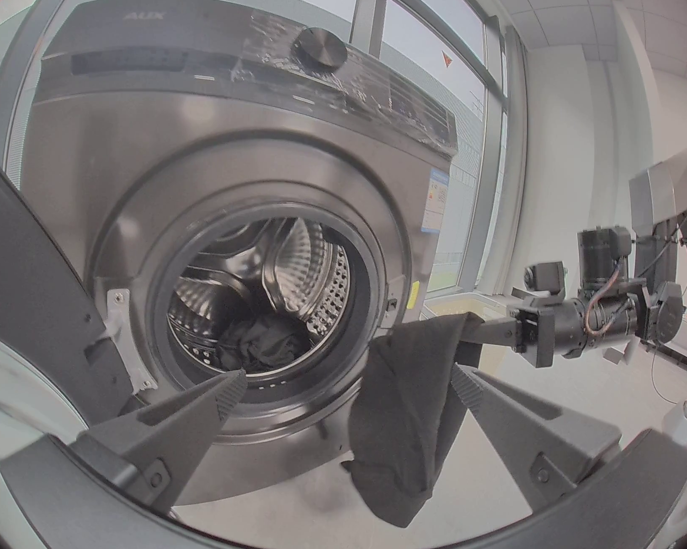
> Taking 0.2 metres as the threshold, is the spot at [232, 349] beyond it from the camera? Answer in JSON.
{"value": true}
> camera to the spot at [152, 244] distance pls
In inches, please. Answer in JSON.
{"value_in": 6.4}
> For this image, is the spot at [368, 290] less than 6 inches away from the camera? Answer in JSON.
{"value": false}
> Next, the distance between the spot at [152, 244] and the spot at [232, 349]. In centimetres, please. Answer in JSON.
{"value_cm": 29.7}
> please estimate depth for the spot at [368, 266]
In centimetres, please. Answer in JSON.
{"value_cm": 31.3}
